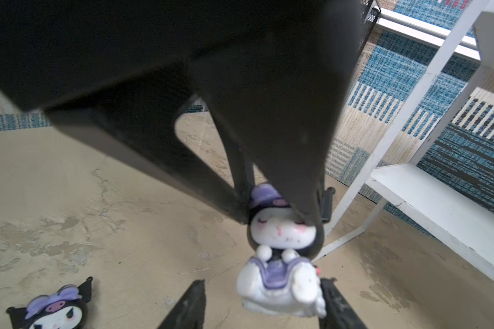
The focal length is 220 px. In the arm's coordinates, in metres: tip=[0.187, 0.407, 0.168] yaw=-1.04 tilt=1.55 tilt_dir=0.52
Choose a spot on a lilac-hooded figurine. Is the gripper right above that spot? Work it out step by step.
Lilac-hooded figurine: at (279, 285)
Where the gripper would land: (259, 294)
Error right in the image: about 0.001 m
Error up in the image: about -0.008 m, after correcting for the viewing angle (in raw pixels, the point is above the landing spot)
Image right, in the arm's axes = (cos(yaw), sin(yaw)) = (cos(-1.04), sin(-1.04)) = (0.506, -0.862)
Image up, in the arm's axes = (-sin(yaw), cos(yaw)) = (0.862, 0.506)
Move = error right * image right + error up * image up = 0.001 * (0.506, -0.862) + (-0.008) * (0.862, 0.506) = (-0.006, -0.005) m
Goal = tip + move = (0.187, 0.407) + (-0.006, -0.005) = (0.181, 0.402) m
Distance to move = sqrt((-0.006)^2 + (-0.005)^2) = 0.008 m
Lined up (within 0.02 m)? 0.008 < 0.02, so yes
